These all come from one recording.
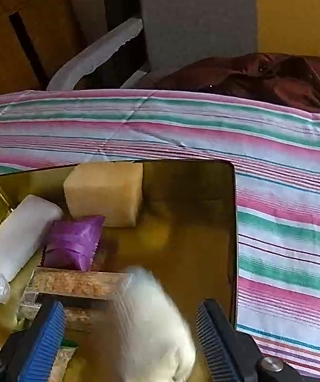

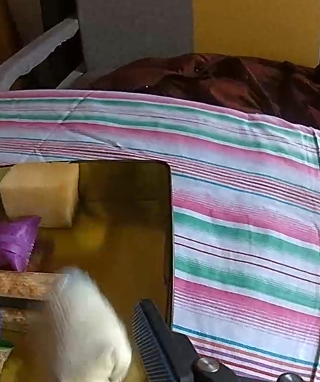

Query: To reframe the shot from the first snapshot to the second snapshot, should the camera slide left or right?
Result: right
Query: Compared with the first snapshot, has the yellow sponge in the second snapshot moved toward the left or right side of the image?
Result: left
